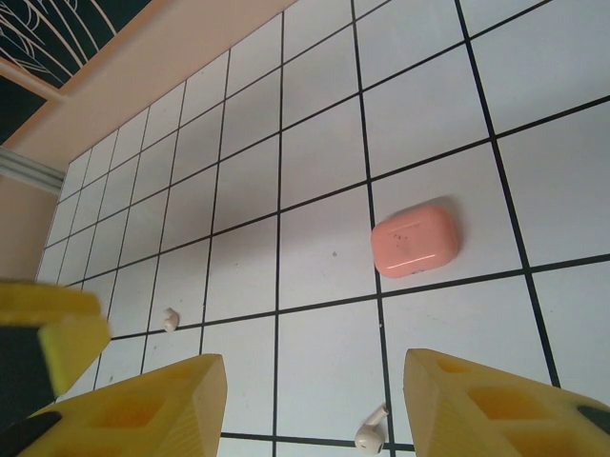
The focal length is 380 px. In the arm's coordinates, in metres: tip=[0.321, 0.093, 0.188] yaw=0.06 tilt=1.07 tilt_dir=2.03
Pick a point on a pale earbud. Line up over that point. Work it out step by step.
Pale earbud: at (370, 429)
Spot straight below the gripper: (486, 400)
Gap right in the picture ≈ -0.077 m
Gap up in the picture ≈ -0.014 m
Picture right, in the arm's axes = (cos(yaw), sin(yaw)) = (cos(0.06), sin(0.06)) = (0.998, 0.060)
Picture up, in the arm's axes = (-sin(yaw), cos(yaw)) = (-0.060, 0.998)
Move = gap right * picture right + gap up * picture up = -0.077 * (0.998, 0.060) + (-0.014) * (-0.060, 0.998) = (-0.076, -0.019) m
Target = tip + move = (0.321, 0.093) + (-0.076, -0.019) = (0.245, 0.074) m
Distance to move = sqrt((-0.076)^2 + (-0.019)^2) = 0.078 m
Lined up already (within 0.02 m)? 0.078 >= 0.02, so no
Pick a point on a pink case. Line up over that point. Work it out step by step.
Pink case: at (415, 239)
Spot straight below the gripper: (486, 400)
Gap right in the picture ≈ -0.019 m
Gap up in the picture ≈ 0.102 m
Picture right, in the arm's axes = (cos(yaw), sin(yaw)) = (cos(0.06), sin(0.06)) = (0.998, 0.060)
Picture up, in the arm's axes = (-sin(yaw), cos(yaw)) = (-0.060, 0.998)
Move = gap right * picture right + gap up * picture up = -0.019 * (0.998, 0.060) + 0.102 * (-0.060, 0.998) = (-0.025, 0.101) m
Target = tip + move = (0.321, 0.093) + (-0.025, 0.101) = (0.296, 0.194) m
Distance to move = sqrt((-0.025)^2 + 0.101^2) = 0.104 m
Lined up already (within 0.02 m)? 0.104 >= 0.02, so no
